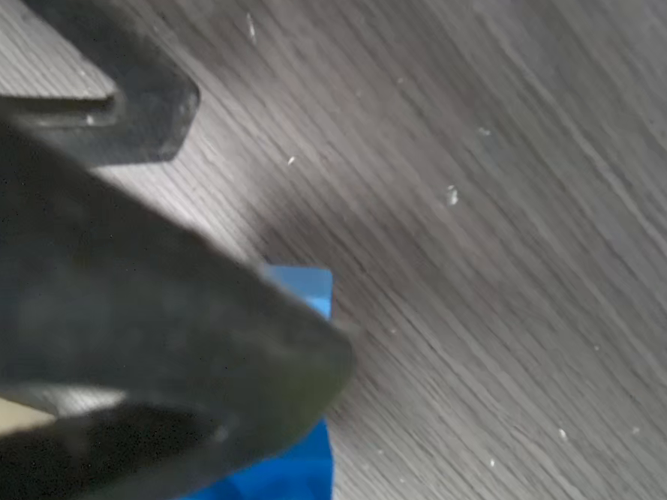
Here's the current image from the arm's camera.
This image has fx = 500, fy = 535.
In the actual world, point (251, 226) is how far from point (414, 282) (cm)? Tell me briefly. Answer: roughly 4.4 cm
How far does point (379, 88) lie from the point of view of this shot (cm)? Tell me briefly. Answer: About 12.2 cm from the camera.
How far from the camera would you say point (524, 197) is (cm)? Tell me briefly. Answer: 12.7 cm from the camera.
From where this photo was taken, how far away is point (464, 316) (cm)? Tell me briefly. Answer: That's 13.5 cm.
Tell me how far into the scene point (414, 282) sits, measured from the camera. Answer in cm. Tell me briefly. Answer: 13.3 cm, roughly.
Camera distance of point (471, 146) (cm)? Tell me briefly. Answer: Point (471, 146) sits about 12.5 cm away.
Tell me how far into the scene point (541, 295) sits, measured from the camera. Answer in cm. Tell me briefly. Answer: About 13.3 cm from the camera.
